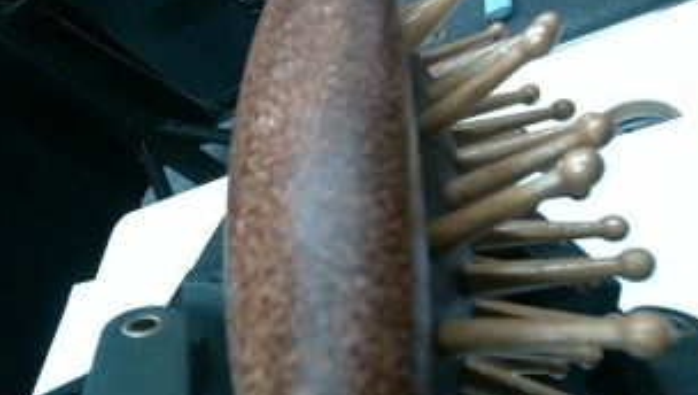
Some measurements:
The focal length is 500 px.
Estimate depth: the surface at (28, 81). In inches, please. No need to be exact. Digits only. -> 52
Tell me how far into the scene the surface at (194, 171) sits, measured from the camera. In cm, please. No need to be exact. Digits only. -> 159
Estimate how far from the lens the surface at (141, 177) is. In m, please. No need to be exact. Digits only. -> 1.61
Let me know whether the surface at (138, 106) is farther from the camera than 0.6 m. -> yes
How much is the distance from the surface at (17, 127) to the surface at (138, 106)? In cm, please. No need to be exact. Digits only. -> 31
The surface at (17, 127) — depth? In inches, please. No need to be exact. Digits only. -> 51
